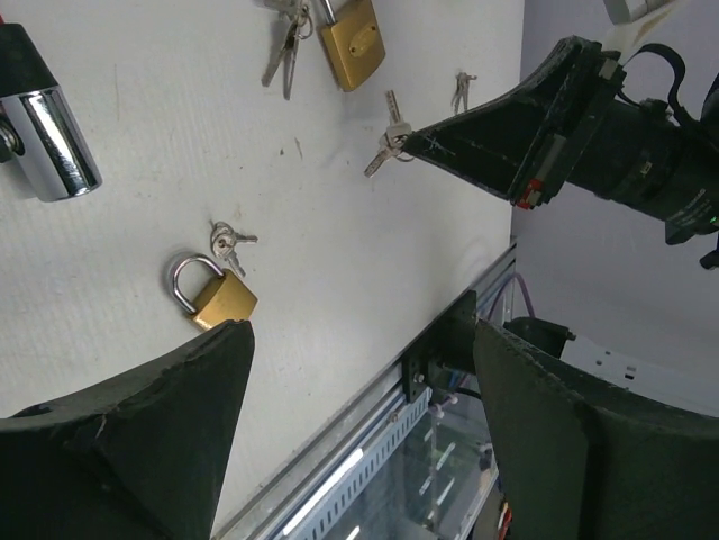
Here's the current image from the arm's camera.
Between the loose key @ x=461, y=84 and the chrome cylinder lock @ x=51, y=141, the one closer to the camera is the chrome cylinder lock.
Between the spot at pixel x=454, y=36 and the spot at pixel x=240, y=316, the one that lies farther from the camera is the spot at pixel x=454, y=36.
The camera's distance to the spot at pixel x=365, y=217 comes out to 38.1 centimeters.
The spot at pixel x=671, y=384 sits 42.4 centimeters from the camera.
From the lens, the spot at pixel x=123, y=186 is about 20.9 centimeters away.
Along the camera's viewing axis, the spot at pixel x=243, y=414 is 30.1 centimeters out.
